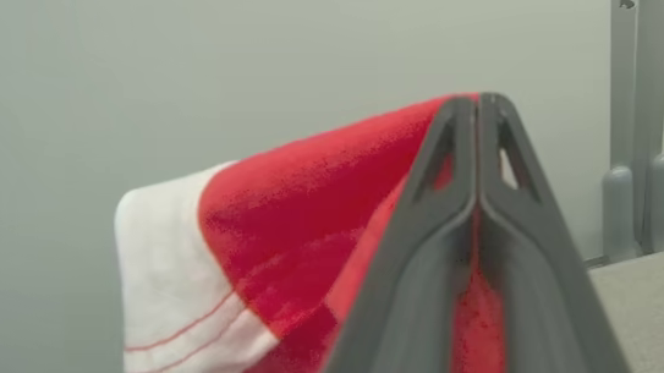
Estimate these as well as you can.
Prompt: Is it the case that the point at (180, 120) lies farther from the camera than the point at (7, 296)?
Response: No

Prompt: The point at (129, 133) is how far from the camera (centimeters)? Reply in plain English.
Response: About 66.6cm.

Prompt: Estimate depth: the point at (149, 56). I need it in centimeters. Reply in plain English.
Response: I'd say 61.1cm.

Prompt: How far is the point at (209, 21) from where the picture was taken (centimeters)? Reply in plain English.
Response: Roughly 58.8cm.

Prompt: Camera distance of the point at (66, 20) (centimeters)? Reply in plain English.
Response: That's 58.9cm.

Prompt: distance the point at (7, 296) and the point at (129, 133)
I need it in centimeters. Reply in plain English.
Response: roughly 27.9cm

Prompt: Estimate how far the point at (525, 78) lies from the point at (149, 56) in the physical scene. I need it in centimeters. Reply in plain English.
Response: Somewhere around 38.8cm.

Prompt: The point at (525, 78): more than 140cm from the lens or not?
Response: No

